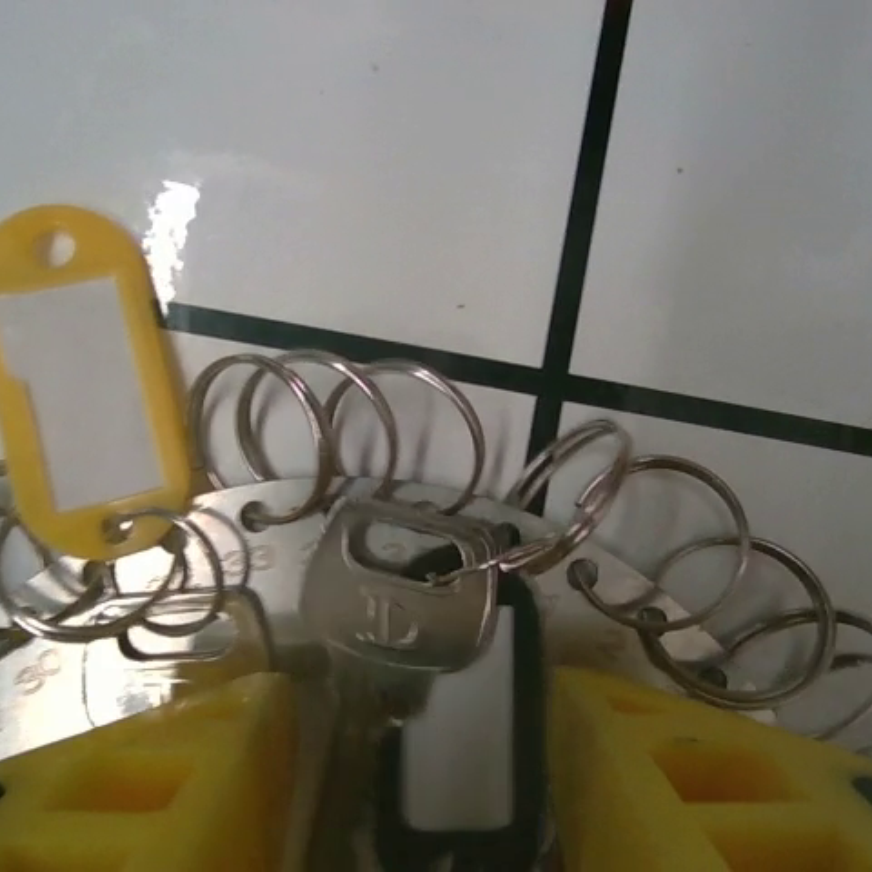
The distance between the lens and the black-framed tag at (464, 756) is 9 centimetres.
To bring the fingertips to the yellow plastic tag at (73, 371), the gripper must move 5 centimetres to the left, 4 centimetres up and 2 centimetres forward.
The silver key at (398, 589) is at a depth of 9 centimetres.
